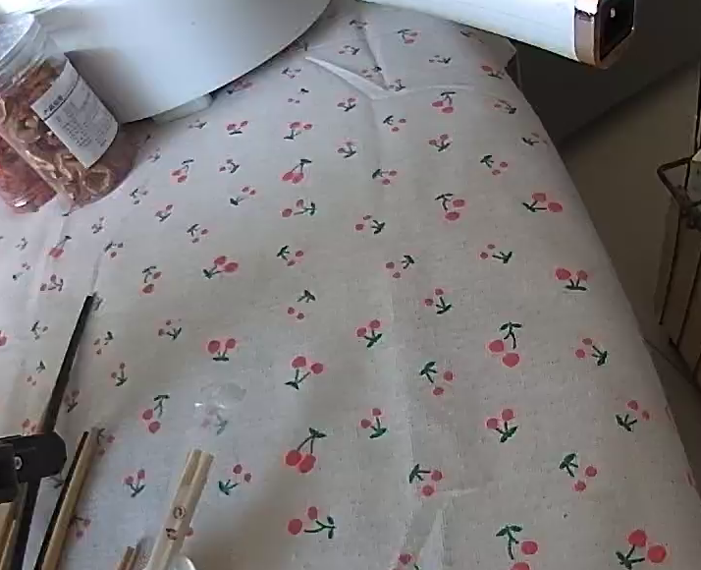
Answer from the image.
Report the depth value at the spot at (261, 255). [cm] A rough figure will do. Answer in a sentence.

The spot at (261, 255) appears at a camera distance of 28 cm.

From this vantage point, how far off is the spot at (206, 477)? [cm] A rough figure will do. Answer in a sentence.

From where the picture was taken, the spot at (206, 477) is about 22 cm away.

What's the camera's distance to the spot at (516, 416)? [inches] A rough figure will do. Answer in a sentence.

Relative to the camera, the spot at (516, 416) sits at a depth of 8 in.

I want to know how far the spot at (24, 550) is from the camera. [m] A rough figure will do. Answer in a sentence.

The estimated depth of the spot at (24, 550) from the camera is 0.22 m.

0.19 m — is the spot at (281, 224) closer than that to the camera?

Nope

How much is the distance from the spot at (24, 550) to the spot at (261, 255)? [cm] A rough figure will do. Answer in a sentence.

The 3D distance between the spot at (24, 550) and the spot at (261, 255) comes to 17 cm.

